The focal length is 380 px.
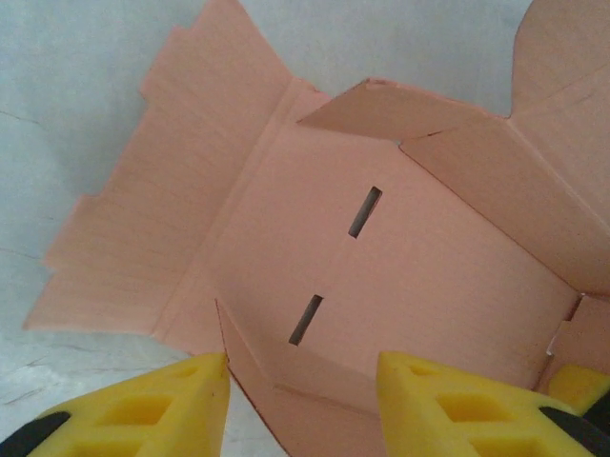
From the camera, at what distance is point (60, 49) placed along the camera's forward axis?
0.096 meters

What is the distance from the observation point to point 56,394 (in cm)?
11.0

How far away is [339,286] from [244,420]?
6.2 centimetres

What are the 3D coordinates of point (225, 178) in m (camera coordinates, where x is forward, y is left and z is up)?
(0.117, 0.023, 0.016)

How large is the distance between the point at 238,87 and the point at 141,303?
74 mm

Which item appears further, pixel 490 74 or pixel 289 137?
pixel 490 74

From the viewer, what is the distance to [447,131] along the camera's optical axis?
0.383 feet

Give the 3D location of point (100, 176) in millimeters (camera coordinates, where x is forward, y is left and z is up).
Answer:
(105, 56, 15)

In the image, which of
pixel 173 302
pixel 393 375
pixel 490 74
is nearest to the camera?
pixel 393 375

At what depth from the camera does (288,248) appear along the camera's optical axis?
0.125m

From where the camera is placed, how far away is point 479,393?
2.73 inches

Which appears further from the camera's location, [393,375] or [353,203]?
[353,203]

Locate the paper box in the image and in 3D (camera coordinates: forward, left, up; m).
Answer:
[419, 258], at (0.143, -0.046, -0.011)

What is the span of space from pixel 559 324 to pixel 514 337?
30 millimetres

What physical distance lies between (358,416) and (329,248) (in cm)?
7.3

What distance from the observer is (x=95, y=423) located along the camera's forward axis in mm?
60

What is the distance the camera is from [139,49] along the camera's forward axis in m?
0.103

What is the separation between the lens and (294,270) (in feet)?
0.419
